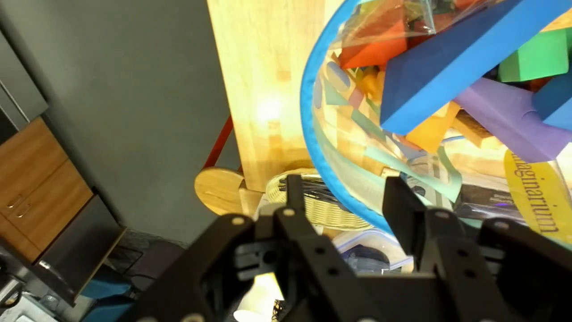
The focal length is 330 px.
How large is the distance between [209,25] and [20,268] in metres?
2.523

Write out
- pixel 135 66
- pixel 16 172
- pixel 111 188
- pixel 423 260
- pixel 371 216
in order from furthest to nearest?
1. pixel 111 188
2. pixel 16 172
3. pixel 135 66
4. pixel 371 216
5. pixel 423 260

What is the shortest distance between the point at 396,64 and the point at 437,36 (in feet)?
0.159

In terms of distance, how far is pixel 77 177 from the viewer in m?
2.956

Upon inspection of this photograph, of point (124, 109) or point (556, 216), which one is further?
point (124, 109)

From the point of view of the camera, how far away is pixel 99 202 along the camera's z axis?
327.8cm

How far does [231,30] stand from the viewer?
51.2cm

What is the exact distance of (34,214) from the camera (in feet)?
8.496

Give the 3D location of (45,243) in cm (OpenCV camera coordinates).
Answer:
(-200.7, 68.8, 273.8)

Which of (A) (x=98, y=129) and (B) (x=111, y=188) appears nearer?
(A) (x=98, y=129)

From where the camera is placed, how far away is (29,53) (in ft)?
7.135

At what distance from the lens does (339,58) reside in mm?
356

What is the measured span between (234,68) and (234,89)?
0.044 m

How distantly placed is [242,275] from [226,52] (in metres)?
0.489

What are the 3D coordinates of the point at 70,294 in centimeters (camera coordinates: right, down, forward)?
(-202.7, 125.2, 308.0)

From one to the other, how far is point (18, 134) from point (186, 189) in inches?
48.41

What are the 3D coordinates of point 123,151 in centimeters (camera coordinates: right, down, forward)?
(-132.1, -7.6, 266.2)

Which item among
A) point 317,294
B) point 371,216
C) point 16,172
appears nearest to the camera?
point 317,294

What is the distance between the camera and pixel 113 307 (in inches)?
156.71

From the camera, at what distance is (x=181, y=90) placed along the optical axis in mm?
2026

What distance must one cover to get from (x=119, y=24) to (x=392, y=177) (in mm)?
2065

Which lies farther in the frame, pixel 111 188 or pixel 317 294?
pixel 111 188

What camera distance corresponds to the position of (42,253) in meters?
2.721
